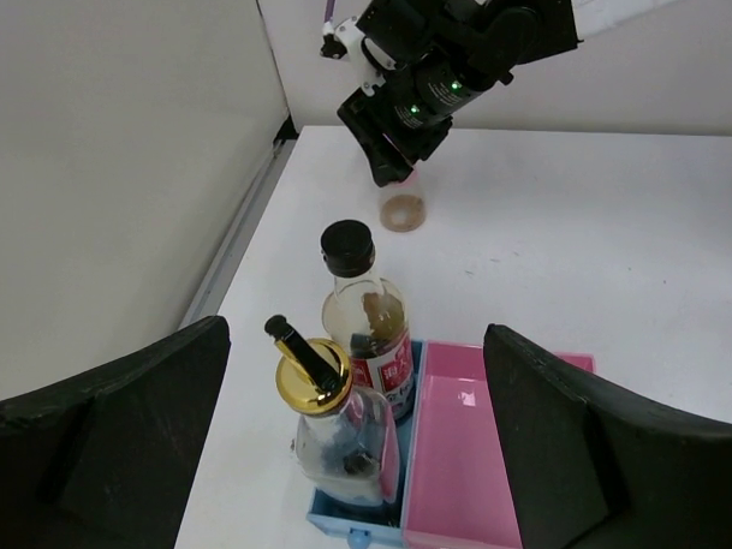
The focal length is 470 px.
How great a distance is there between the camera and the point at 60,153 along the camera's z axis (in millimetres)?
399

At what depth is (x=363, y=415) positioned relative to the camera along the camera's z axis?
27.4 cm

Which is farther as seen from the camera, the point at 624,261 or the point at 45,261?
the point at 624,261

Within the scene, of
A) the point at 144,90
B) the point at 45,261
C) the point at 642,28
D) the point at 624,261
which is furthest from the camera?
the point at 642,28

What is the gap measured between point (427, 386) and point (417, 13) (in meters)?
0.337

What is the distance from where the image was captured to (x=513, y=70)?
0.672 metres

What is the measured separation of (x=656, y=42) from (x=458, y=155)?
0.287m

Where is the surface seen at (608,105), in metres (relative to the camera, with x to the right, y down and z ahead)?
(0.354, -0.247, 0.679)

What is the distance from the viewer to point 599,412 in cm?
7.7

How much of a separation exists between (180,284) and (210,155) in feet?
0.564

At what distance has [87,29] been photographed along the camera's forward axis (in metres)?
0.412

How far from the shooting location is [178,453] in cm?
11.5

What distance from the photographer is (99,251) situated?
0.453 m

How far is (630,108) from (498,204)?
25.5 centimetres

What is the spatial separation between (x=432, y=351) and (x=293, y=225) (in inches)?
11.92

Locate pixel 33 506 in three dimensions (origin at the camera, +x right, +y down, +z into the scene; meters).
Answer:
(-0.048, 0.033, 0.067)

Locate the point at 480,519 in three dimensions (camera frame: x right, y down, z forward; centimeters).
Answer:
(9.9, 21.3, 40.3)

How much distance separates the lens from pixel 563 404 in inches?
3.45

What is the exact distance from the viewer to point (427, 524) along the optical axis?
1.330 ft

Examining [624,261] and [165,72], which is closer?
[165,72]

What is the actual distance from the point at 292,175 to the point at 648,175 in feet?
1.664

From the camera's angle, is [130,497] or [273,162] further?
[273,162]

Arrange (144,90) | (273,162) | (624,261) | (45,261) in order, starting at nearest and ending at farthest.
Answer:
(45,261), (144,90), (624,261), (273,162)
